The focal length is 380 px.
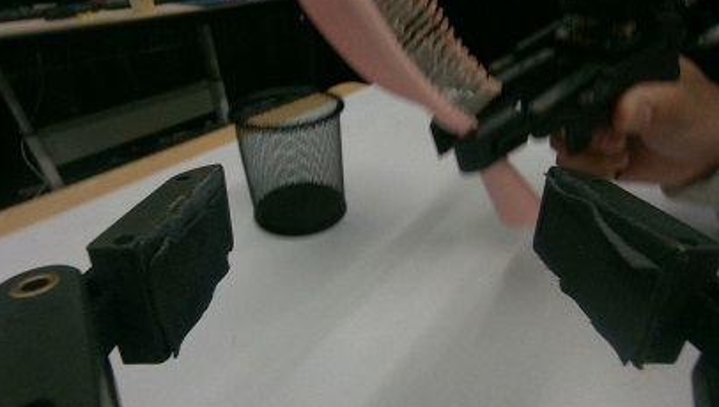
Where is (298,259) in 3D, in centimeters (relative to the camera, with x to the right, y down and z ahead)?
(-4.6, 4.2, 29.0)

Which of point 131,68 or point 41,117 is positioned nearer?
point 41,117

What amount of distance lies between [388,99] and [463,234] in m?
0.350

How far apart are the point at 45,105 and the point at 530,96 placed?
1.935 metres

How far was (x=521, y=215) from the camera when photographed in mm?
243

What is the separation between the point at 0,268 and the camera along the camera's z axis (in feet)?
0.964

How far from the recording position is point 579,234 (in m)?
0.084

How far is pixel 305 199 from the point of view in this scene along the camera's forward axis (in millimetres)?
298

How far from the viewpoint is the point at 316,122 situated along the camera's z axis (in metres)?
0.266

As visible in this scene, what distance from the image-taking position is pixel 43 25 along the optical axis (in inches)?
37.68

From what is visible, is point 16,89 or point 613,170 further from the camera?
point 16,89

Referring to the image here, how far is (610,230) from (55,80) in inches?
80.15

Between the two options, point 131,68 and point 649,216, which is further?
point 131,68

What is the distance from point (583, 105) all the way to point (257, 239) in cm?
24.3

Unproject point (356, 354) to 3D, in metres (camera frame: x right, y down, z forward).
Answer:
(-0.002, 0.086, 0.219)

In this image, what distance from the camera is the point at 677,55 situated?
19.5 centimetres

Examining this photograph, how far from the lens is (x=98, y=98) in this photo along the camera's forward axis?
1712mm

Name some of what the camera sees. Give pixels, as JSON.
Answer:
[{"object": "pink vented hairbrush", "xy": [399, 36]}, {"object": "black mesh cup", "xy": [293, 161]}]
